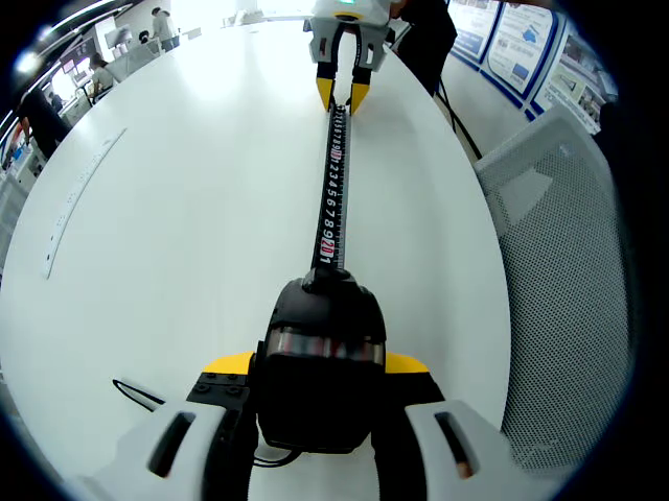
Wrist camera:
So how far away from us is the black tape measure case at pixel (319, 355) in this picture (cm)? 5.9 cm.
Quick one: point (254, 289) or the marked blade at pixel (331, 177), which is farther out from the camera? The marked blade at pixel (331, 177).
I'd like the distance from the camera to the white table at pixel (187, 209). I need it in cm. 16.8 cm.
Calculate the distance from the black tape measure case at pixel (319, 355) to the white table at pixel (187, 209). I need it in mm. 178 mm.
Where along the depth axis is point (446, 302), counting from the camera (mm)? 158 mm.
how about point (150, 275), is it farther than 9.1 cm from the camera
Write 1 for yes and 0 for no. 1
